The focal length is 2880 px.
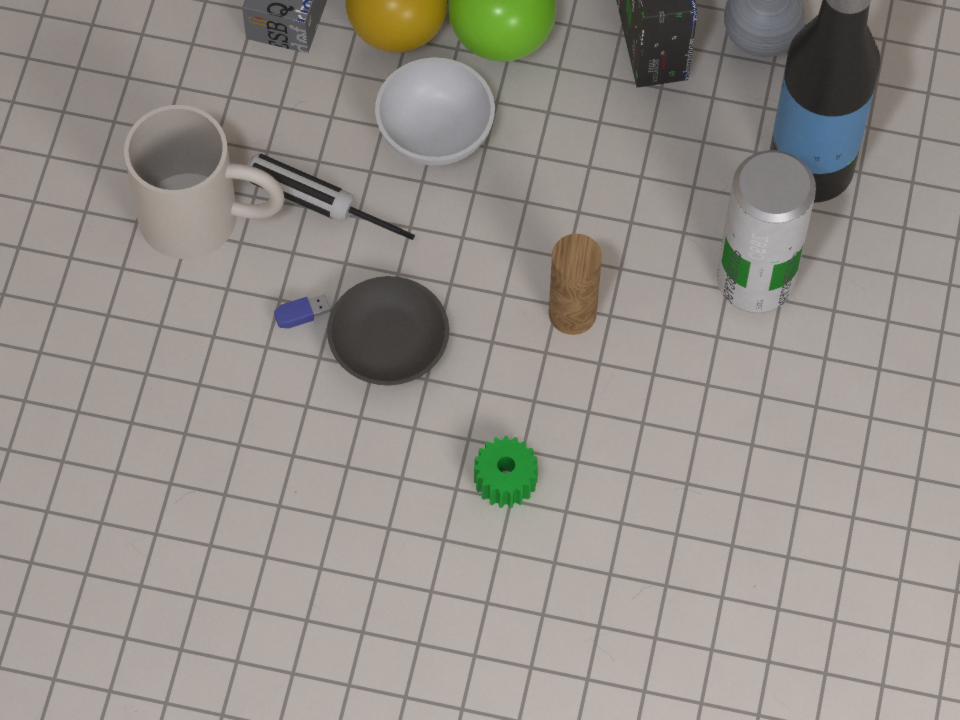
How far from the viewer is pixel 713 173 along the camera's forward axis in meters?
1.983

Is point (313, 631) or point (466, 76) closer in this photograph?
point (313, 631)

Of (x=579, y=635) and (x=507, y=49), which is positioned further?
(x=507, y=49)

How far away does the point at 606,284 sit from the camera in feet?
6.381

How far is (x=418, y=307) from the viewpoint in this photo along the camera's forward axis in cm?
192.9

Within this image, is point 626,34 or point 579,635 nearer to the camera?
point 579,635

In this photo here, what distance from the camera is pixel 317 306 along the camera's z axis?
6.326 ft

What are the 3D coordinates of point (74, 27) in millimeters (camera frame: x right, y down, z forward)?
(-287, -235, 2033)

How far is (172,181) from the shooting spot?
1974 mm

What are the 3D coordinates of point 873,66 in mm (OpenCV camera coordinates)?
(253, -189, 1848)

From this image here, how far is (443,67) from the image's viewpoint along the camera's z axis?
78.43 inches

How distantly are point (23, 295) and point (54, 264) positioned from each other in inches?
1.20

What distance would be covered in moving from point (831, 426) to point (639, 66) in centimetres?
28.9

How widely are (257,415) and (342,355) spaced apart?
0.226 feet

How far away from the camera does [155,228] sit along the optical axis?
1922 millimetres

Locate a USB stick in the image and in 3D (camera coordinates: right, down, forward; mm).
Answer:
(301, 311), at (-119, -32, 1923)

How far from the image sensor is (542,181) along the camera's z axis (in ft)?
6.495

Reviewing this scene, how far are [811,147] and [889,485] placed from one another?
230mm

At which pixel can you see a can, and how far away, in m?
(765, 230), 1.829 m
